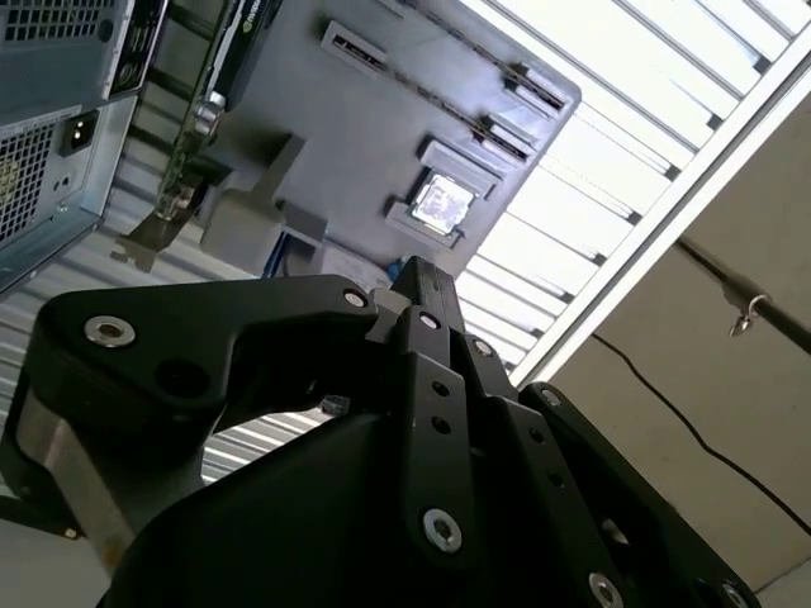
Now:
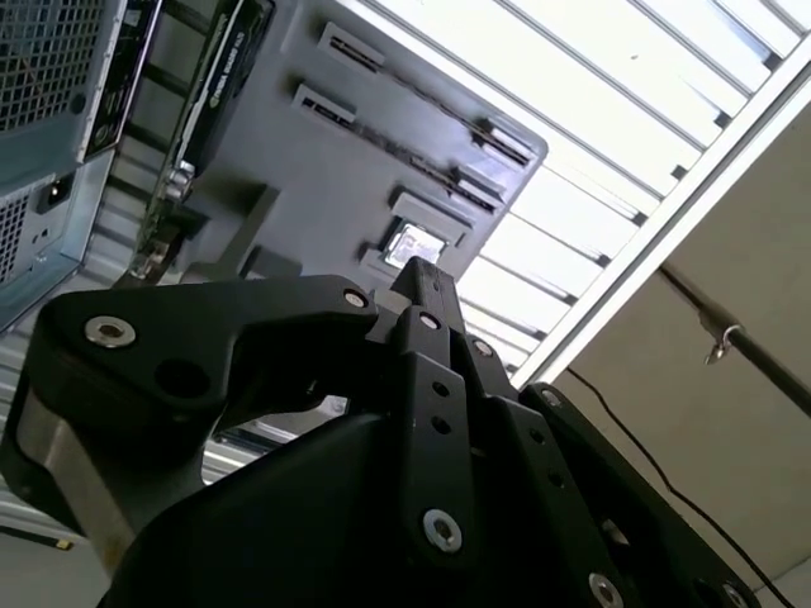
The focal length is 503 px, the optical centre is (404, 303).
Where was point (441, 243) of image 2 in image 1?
[470, 196]
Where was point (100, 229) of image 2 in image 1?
[120, 183]
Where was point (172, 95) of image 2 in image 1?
[197, 39]
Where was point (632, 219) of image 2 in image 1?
[665, 173]
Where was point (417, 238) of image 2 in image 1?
[446, 190]
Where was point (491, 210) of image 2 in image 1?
[523, 158]
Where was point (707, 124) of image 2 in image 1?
[745, 70]
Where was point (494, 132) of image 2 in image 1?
[529, 73]
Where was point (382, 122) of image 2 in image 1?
[413, 64]
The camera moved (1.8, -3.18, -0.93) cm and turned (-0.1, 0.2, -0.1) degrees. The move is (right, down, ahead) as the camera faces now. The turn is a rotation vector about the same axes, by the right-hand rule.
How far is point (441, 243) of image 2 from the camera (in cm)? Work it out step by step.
Match in image 1: (470, 196)
Lens distortion: small
Without the rotation = (470, 196) rotated by (0.1, -0.2, 0.1) degrees = (468, 195)
Disparity in y = 195 − 243 = -48 px
Pixels from centre = 195 − 303 = -108 px
Depth = (focal length × move down − pixels from centre × move ahead) / disparity = (503 × (-3.18) − (-108) × (-0.93)) / (-48) = (-1599.54 − 100.44) / (-48) = -1699.98 / (-48) = 35.4 cm
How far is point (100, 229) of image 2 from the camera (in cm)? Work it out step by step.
Match in image 1: (120, 183)
Lens distortion: small
Without the rotation = (120, 183) rotated by (0.1, -0.2, 0.1) degrees = (118, 181)
Disparity in y = 181 − 229 = -48 px
Pixels from centre = 181 − 303 = -122 px
Depth = (focal length × move down − pixels from centre × move ahead) / disparity = (503 × (-3.18) − (-122) × (-0.93)) / (-48) = (-1599.54 − 113.46) / (-48) = -1713 / (-48) = 35.7 cm
